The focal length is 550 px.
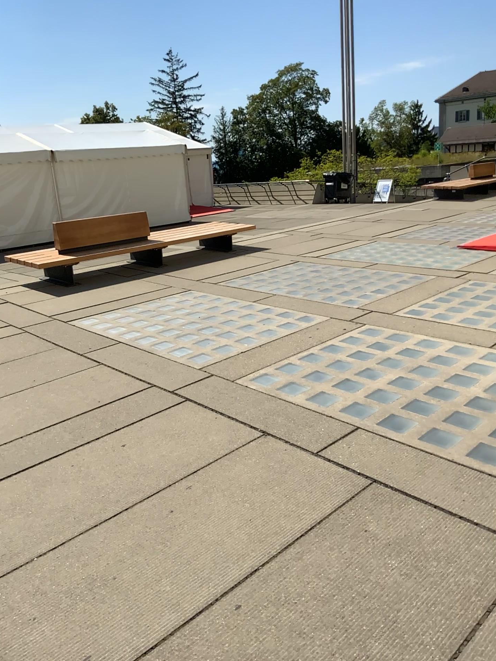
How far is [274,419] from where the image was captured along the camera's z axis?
3.36 m

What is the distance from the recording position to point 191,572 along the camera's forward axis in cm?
218

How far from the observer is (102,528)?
2493mm

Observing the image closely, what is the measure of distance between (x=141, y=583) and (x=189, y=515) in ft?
1.43

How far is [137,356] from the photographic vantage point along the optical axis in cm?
460

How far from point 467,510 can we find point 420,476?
0.29m

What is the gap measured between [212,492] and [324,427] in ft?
2.71

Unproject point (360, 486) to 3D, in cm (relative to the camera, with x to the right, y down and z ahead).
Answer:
(54, 75, 266)

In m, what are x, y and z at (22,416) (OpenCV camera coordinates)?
(-1.48, 0.57, 3.65)

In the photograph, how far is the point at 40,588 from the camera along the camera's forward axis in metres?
2.16

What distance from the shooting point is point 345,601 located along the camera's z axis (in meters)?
1.99

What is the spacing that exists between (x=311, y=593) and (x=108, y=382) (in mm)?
2534

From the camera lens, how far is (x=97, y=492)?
9.09ft

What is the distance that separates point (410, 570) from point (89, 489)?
1.57m

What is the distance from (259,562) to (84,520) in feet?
2.84

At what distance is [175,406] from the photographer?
3670mm

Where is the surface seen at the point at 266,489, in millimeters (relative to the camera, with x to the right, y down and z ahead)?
(93, 772, 2694)

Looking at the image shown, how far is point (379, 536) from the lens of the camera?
2.32m
